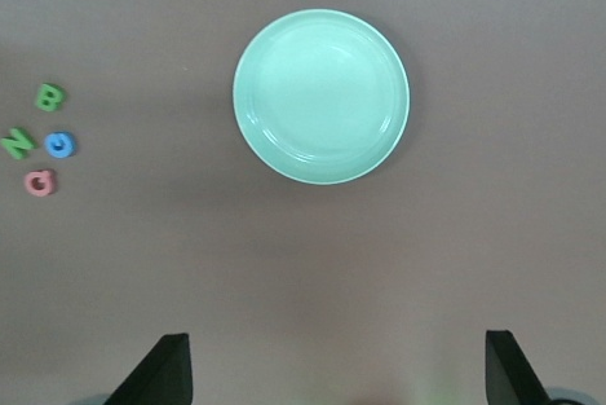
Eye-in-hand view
**Question:** Determine the physical width of the pale green plate. (Unit: mm) Return JSON.
**Answer:** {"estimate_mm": 199}

**Question:** Distance of the pale green plate from the lens, in mm? Return JSON.
**Answer:** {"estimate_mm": 583}

